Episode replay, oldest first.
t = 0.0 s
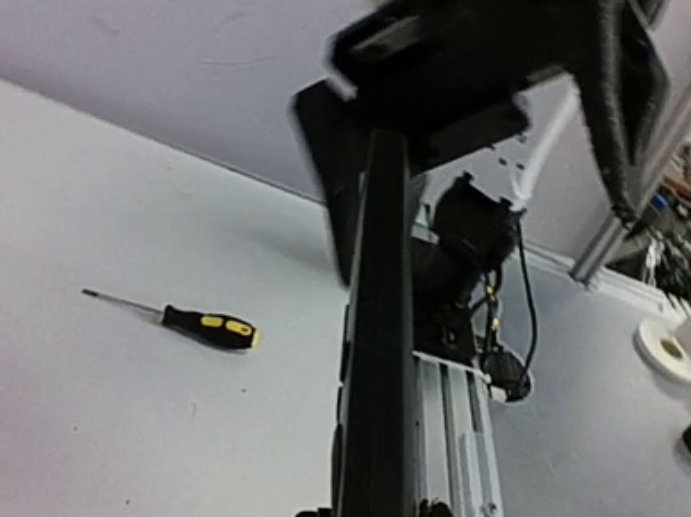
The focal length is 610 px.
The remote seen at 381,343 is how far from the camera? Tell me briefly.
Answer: That's 101mm.
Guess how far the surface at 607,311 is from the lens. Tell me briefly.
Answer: I'd say 820mm.
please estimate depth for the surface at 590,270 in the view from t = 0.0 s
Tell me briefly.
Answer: Around 849mm.
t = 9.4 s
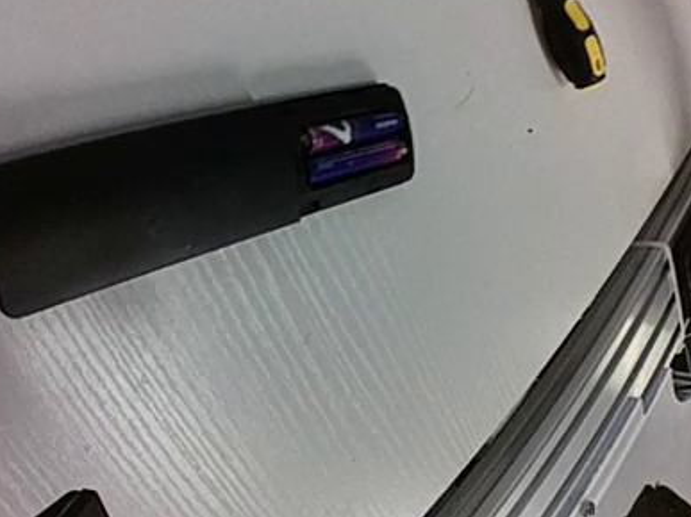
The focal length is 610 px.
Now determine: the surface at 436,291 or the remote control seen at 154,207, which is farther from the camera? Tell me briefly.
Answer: The surface at 436,291 is the farther one.
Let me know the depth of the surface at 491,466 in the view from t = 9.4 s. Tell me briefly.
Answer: 280mm or so.
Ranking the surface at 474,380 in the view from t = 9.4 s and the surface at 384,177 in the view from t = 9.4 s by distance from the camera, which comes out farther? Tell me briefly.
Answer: the surface at 474,380 in the view from t = 9.4 s
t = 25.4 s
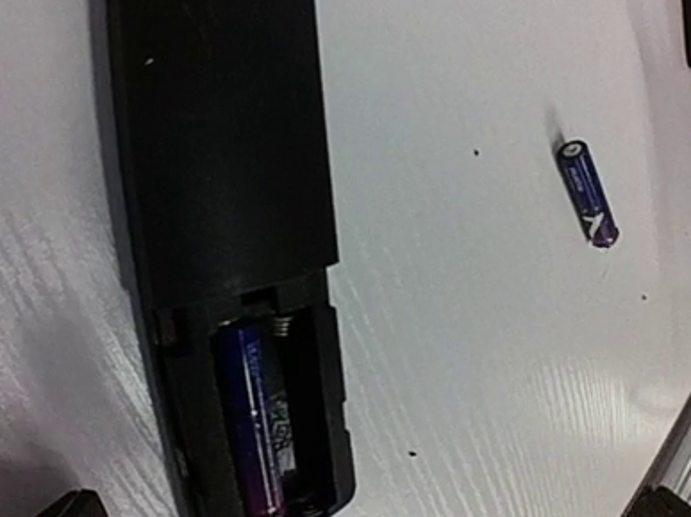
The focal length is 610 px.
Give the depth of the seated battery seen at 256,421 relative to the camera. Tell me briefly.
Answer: Somewhere near 110mm.
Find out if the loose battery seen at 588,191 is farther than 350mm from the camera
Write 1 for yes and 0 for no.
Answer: 0
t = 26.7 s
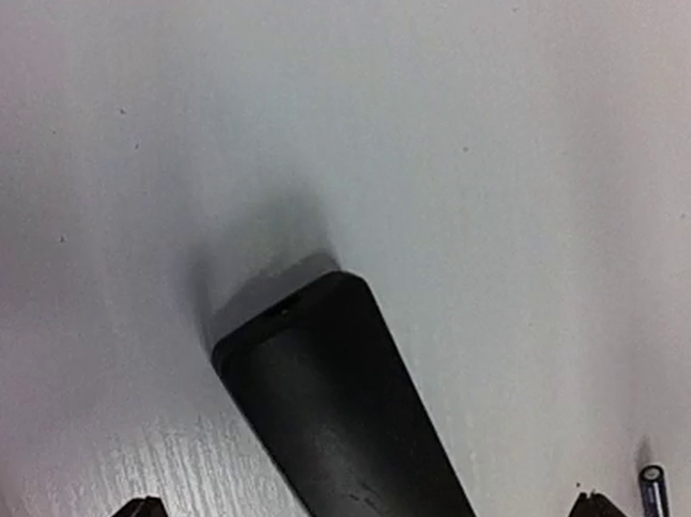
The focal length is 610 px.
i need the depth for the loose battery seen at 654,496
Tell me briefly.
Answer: Estimated at 222mm.
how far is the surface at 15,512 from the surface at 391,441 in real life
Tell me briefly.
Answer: Roughly 88mm.
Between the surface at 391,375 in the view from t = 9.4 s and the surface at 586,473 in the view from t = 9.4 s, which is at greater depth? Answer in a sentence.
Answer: The farther one is the surface at 586,473 in the view from t = 9.4 s.
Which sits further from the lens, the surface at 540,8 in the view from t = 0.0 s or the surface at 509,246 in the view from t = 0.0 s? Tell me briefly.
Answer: The surface at 509,246 in the view from t = 0.0 s.
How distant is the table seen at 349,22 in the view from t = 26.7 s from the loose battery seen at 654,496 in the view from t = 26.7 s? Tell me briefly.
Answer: The distance is about 221mm.
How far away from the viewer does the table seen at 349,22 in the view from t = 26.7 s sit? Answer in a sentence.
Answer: The camera is 138mm from the table seen at 349,22 in the view from t = 26.7 s.
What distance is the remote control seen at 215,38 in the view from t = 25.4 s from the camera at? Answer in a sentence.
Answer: The camera is 95mm from the remote control seen at 215,38 in the view from t = 25.4 s.
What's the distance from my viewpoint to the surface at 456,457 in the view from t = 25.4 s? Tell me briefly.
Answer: Estimated at 171mm.
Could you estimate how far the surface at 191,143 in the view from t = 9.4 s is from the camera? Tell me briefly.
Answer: Somewhere near 162mm.
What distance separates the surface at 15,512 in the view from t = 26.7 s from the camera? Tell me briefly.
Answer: Approximately 110mm.
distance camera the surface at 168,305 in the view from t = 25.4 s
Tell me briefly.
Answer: Somewhere near 97mm.
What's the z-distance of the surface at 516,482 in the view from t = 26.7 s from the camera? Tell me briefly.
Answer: About 184mm.
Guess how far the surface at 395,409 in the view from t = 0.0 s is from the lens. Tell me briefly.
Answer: Its depth is about 89mm.
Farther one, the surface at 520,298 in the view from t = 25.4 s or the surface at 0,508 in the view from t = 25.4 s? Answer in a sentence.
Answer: It's the surface at 520,298 in the view from t = 25.4 s.
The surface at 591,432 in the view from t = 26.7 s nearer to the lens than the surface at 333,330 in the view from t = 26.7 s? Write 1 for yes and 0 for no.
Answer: 0
